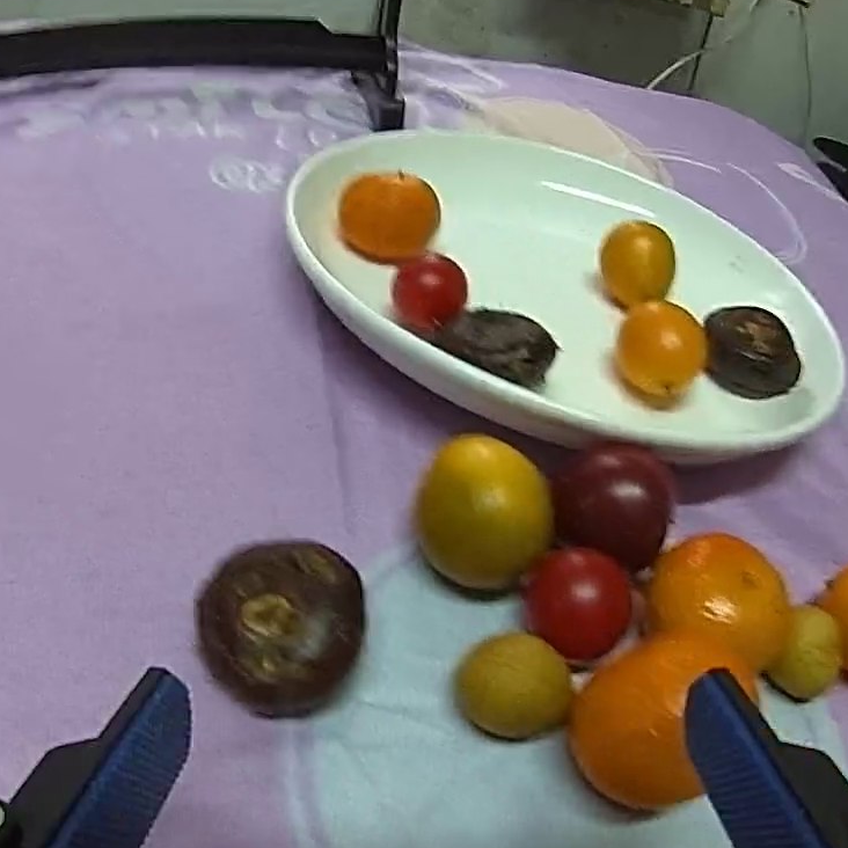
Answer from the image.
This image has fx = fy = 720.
Judging from the image, how far is the dark brown fruit seen at x=283, y=612 from the white plate seen at x=527, y=213? Answer in cm. Round it.
28 cm
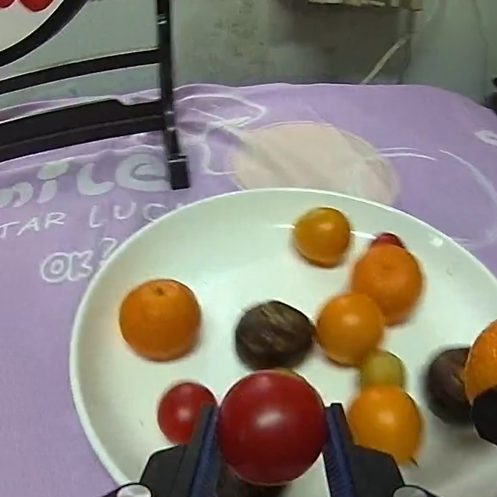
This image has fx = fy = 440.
Judging from the image, how far is the white oval plate seen at x=227, y=245 from the cherry tomato seen at x=271, y=415? Answer in cm. Round it.
20 cm
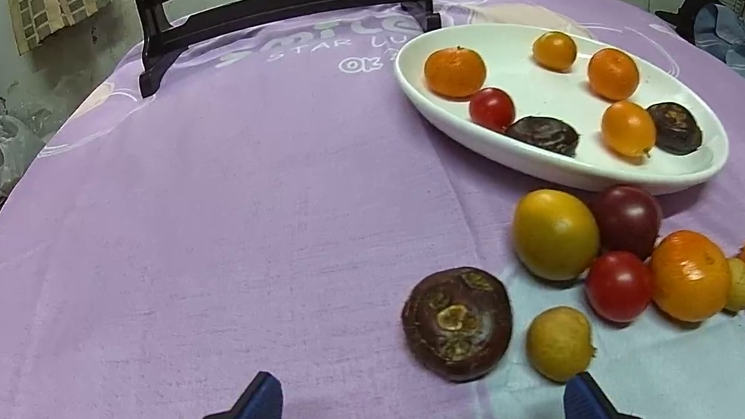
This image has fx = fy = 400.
Judging from the image, how far is the dark round fruit seen at x=458, y=321 from the white plate seen at x=537, y=90? Answer in cm. Round it.
23 cm
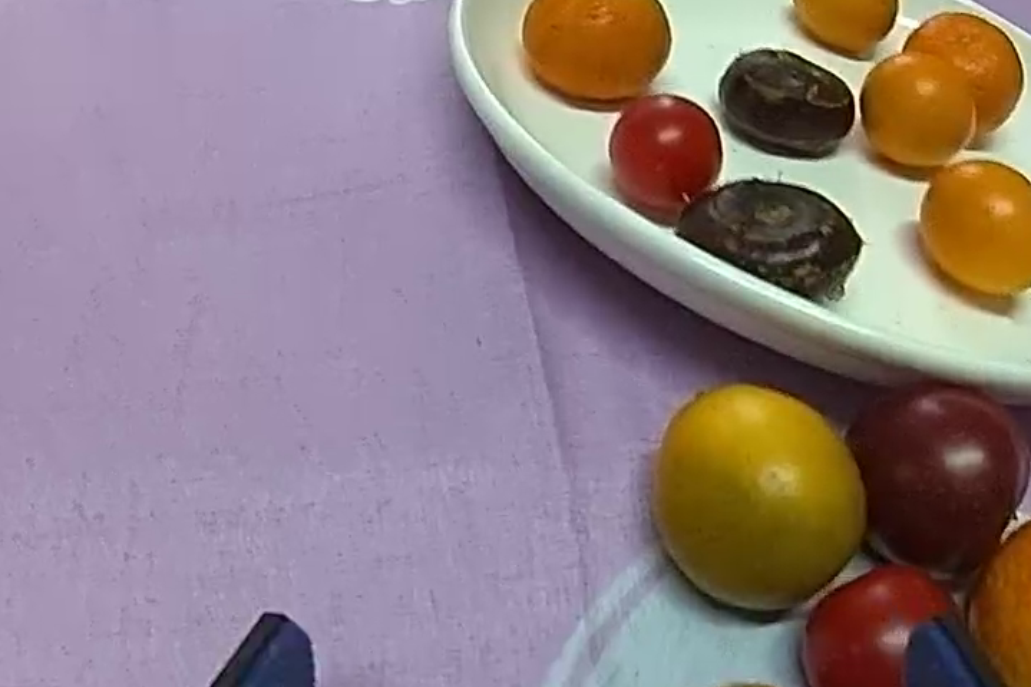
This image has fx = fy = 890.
Judging from the image, how far is the cherry tomato seen at x=856, y=630 from the yellow fruit seen at x=760, y=507? Answer in cm. Round it.
3 cm
